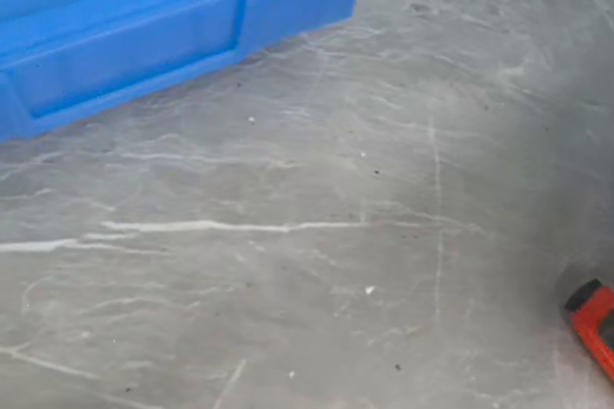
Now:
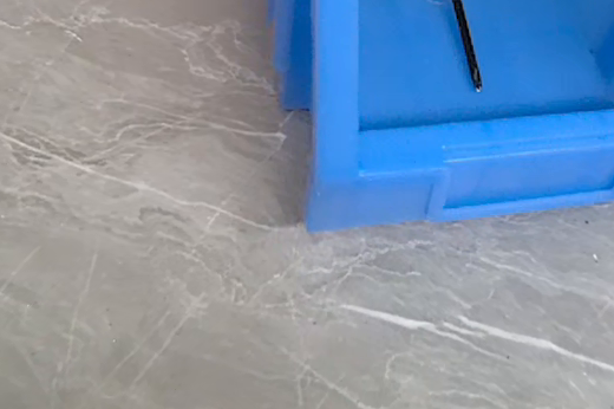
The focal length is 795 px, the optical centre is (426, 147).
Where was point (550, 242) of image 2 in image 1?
[199, 118]
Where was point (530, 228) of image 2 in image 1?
[175, 108]
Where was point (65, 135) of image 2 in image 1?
out of view
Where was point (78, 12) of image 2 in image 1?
out of view
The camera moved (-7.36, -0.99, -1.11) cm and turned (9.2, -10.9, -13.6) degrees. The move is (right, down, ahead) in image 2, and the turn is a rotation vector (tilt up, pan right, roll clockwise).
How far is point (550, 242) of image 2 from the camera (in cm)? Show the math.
Match in image 1: (199, 118)
Lens distortion: small
Without the rotation = (199, 118) rotated by (-9.2, 10.9, 13.6) degrees = (352, 211)
Disparity in x = 352 − 550 = -198 px
Pixels from centre = 352 − 426 = -74 px
Depth = (focal length × move right − pixels from centre × move ahead) / disparity = (795 × (-7.36) − (-74) × (-1.11)) / (-198) = (-5851.2 − 82.14) / (-198) = -5933.34 / (-198) = 30.0 cm
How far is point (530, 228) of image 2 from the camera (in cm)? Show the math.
Match in image 1: (175, 108)
Lens distortion: small
Without the rotation = (175, 108) rotated by (-9.2, 10.9, 13.6) degrees = (333, 196)
Disparity in x = 333 − 530 = -197 px
Pixels from centre = 333 − 426 = -93 px
Depth = (focal length × move right − pixels from centre × move ahead) / disparity = (795 × (-7.36) − (-93) × (-1.11)) / (-197) = (-5851.2 − 103.23) / (-197) = -5954.43 / (-197) = 30.2 cm
